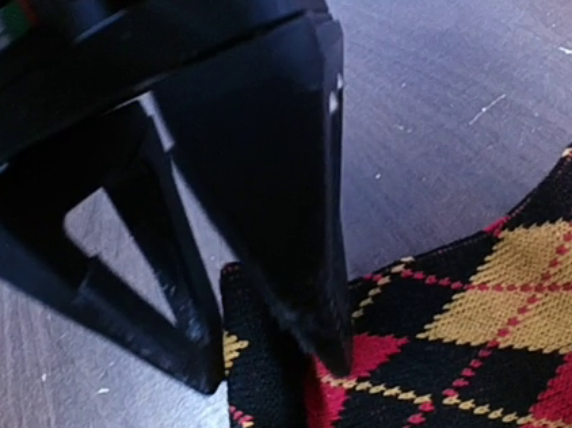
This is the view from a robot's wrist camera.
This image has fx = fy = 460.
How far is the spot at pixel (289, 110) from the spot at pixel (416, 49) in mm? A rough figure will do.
143
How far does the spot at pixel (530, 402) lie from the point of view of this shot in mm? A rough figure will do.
78
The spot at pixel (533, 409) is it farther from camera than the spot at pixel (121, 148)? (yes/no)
No.
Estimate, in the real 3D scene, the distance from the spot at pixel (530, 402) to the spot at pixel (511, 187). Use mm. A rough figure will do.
62
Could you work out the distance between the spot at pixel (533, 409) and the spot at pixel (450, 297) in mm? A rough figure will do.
32
